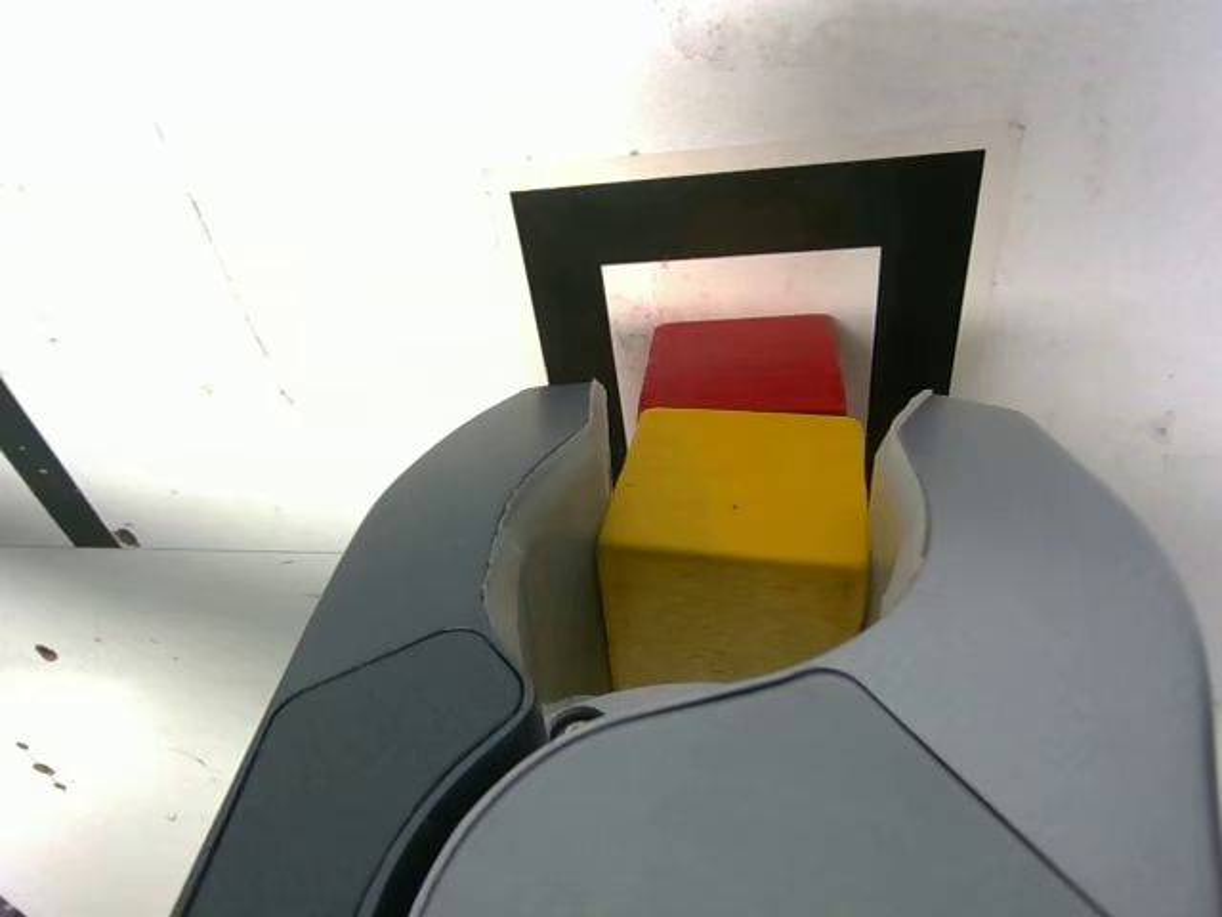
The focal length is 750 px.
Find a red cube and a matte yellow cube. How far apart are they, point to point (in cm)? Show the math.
Red cube: at (743, 365), depth ≈ 15.8 cm
Matte yellow cube: at (739, 541), depth ≈ 11.0 cm
Offset in the image plane ≈ 3.3 cm
Depth offset = 15.8 - 11.0 = 4.8 cm
Total distance = √(offset in the image plane² + depth offset²) = √(3.3² + 4.8²) = 5.8 cm
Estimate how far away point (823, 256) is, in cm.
16.2
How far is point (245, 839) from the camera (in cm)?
6.0
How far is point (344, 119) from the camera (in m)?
0.161
